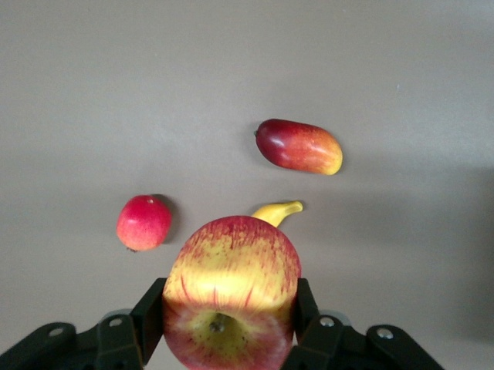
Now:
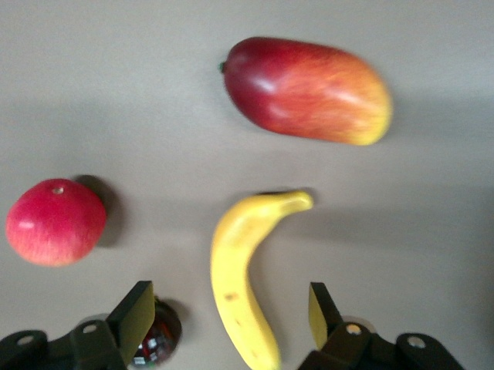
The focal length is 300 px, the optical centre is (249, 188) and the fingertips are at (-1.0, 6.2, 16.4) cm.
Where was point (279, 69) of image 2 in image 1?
[287, 136]
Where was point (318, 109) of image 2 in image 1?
[307, 156]
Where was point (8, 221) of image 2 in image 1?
[122, 219]
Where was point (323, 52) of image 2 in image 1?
[309, 128]
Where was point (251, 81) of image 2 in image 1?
[272, 141]
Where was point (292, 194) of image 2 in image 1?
[291, 203]
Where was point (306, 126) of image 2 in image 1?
[301, 164]
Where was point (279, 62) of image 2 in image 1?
[287, 132]
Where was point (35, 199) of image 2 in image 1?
[138, 205]
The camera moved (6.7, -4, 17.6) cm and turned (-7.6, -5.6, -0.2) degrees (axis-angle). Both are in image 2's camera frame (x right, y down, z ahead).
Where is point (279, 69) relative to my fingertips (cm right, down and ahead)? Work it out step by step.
Match in image 1: (287, 136)
Lens distortion: small
With the camera's turn undone = (287, 136) rotated by (7.6, 5.6, 0.2) degrees = (319, 93)
Disparity in x = 319 - 279 = 40 px
Pixels from centre = 319 - 249 = 70 px
Depth = (focal length * move right - pixels from centre * move ahead) / disparity = (300 * 6.7 - 70 * 17.6) / 40 = (2010 - 1232) / 40 = 778 / 40 = 19.4 cm
Right of the camera = (x - centre x) * depth / focal length = (279 - 249) * 19.4 / 300 = 1.9 cm
Down from the camera = (y - centre y) * depth / focal length = (69 - 188) * 19.4 / 300 = -7.7 cm
From the fingertips = (right, down, depth) - fingertips = (1.9, -7.7, 19.4) - (-1.0, 6.2, 16.4) = (2.9, -13.9, 3.0) cm
Between the fingers? no
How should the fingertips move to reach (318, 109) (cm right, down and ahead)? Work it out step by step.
Match in image 1: (307, 156)
Lens distortion: small
With the camera's turn undone = (307, 156) rotated by (7.6, 5.6, 0.2) degrees = (340, 114)
Disparity in x = 340 - 318 = 22 px
Pixels from centre = 340 - 249 = 91 px
Depth = (focal length * move right - pixels from centre * move ahead) / disparity = (300 * 6.7 - 91 * 17.6) / 22 = (2010 - 1601.6) / 22 = 408.4 / 22 = 18.6 cm
Right of the camera = (x - centre x) * depth / focal length = (318 - 249) * 18.6 / 300 = 4.3 cm
Down from the camera = (y - centre y) * depth / focal length = (109 - 188) * 18.6 / 300 = -4.9 cm
From the fingertips = (right, down, depth) - fingertips = (4.3, -4.9, 18.6) - (-1.0, 6.2, 16.4) = (5.3, -11.1, 2.2) cm
Between the fingers? no
